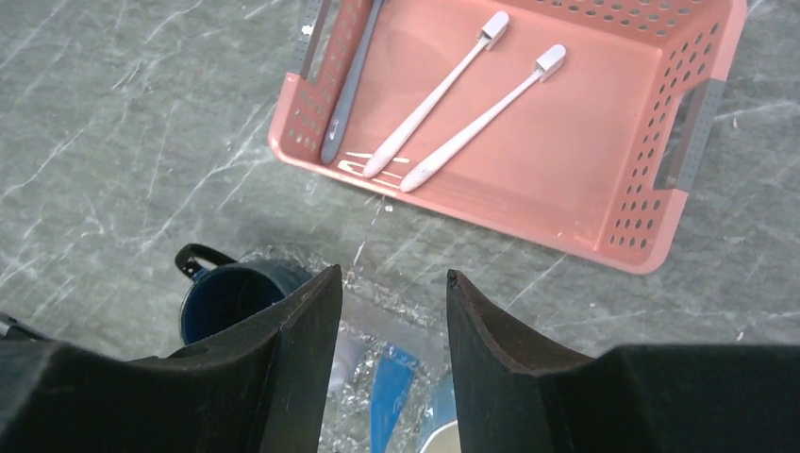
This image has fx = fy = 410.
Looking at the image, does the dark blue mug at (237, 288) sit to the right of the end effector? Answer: No.
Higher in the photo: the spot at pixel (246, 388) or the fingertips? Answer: The fingertips.
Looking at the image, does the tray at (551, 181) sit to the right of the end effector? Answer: Yes.
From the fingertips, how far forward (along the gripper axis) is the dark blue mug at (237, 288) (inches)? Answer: 4.2
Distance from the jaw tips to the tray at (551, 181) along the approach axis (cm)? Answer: 18.3
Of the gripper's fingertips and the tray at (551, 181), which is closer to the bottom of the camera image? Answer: The gripper's fingertips.
